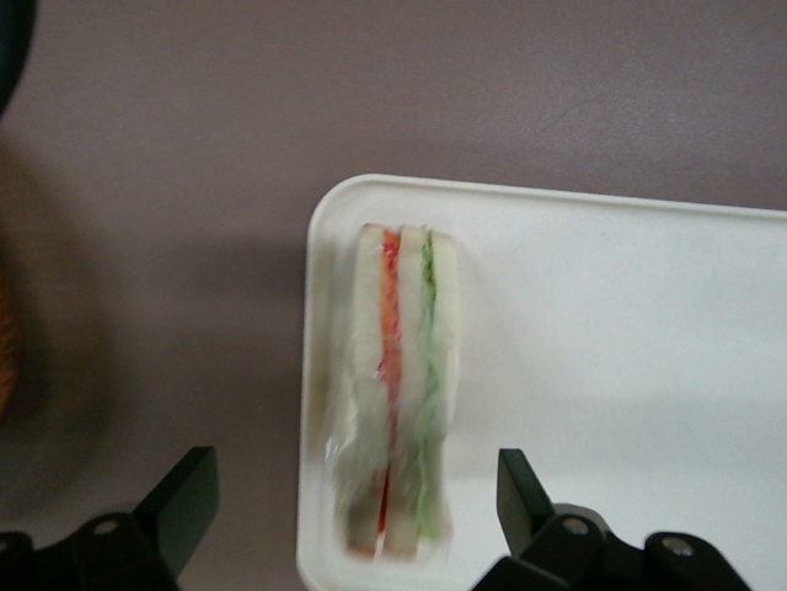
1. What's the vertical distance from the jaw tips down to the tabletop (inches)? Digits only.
4.4
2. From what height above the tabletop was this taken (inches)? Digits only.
10.1
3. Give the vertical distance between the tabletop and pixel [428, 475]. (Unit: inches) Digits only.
2.9
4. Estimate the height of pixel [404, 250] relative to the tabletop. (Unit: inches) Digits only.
0.6
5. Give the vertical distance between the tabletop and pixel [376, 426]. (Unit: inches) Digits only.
2.7
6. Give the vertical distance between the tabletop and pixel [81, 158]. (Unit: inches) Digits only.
0.0
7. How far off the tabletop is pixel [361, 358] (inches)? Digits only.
2.3
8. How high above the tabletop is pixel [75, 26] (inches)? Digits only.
0.0
